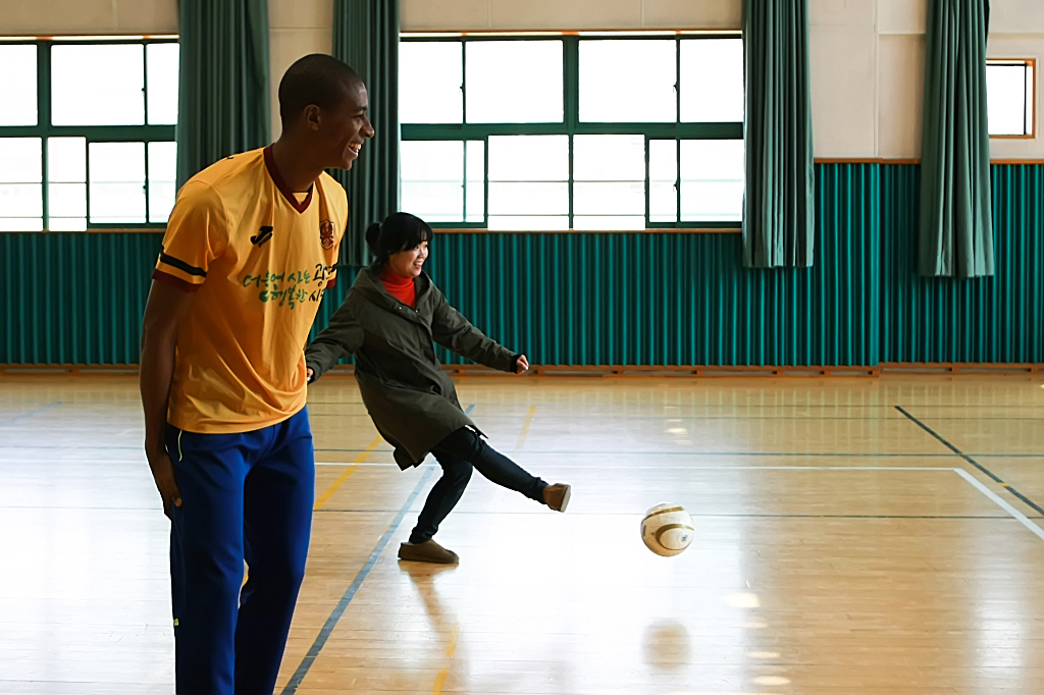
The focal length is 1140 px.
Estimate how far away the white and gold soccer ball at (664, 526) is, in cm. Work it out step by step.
Edges: (640, 529), (694, 529)
Actual size ~ 19.8 cm
Apparent size = 694 - 640 = 54 px
Distance from the camera = focal length * actual size / apparent size = 1140 * 19.8 / 54 = 418.0 cm
